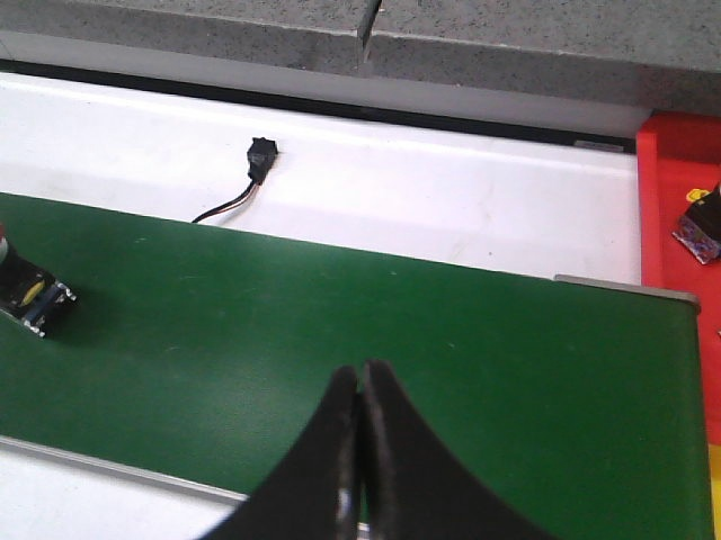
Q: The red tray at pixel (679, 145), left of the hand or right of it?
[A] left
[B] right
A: [B]
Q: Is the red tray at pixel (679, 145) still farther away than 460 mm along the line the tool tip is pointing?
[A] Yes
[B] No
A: [B]
